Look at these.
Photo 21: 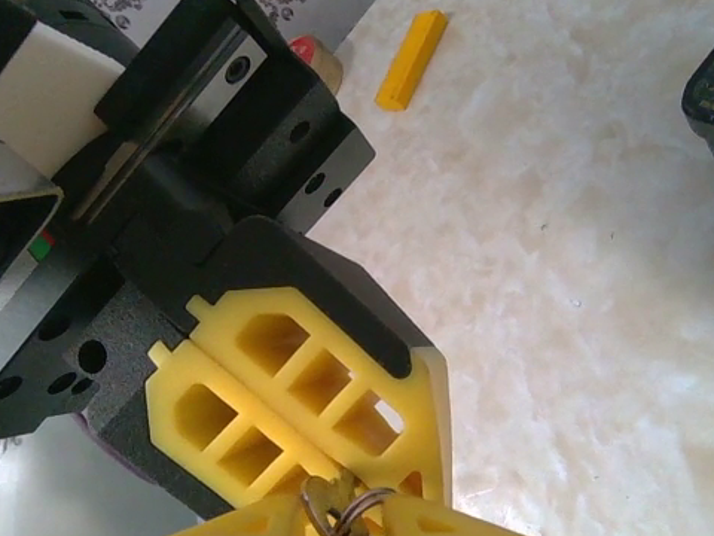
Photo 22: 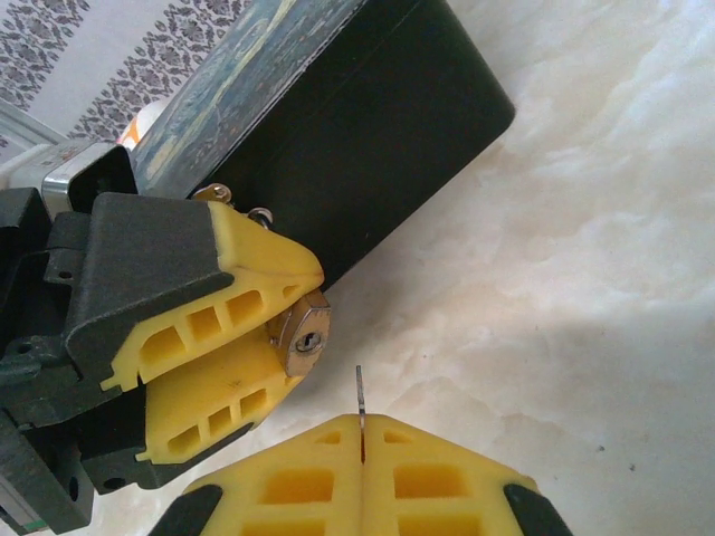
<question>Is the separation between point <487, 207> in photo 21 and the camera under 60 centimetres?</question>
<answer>yes</answer>
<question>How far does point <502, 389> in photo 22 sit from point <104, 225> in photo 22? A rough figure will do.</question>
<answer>Roughly 13 centimetres.</answer>
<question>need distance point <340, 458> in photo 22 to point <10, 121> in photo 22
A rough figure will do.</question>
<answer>About 92 centimetres.</answer>
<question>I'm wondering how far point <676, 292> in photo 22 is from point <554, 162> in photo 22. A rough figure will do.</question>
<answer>Best guess: 7 centimetres.</answer>
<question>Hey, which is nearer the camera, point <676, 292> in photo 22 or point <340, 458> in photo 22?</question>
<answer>Pretty sure it's point <340, 458> in photo 22.</answer>
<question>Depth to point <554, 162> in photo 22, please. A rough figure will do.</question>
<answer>Roughly 17 centimetres from the viewpoint.</answer>
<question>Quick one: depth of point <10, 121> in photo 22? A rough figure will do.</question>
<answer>The camera is 73 centimetres from point <10, 121> in photo 22.</answer>
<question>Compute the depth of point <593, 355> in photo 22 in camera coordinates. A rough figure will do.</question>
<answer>It's 13 centimetres away.</answer>
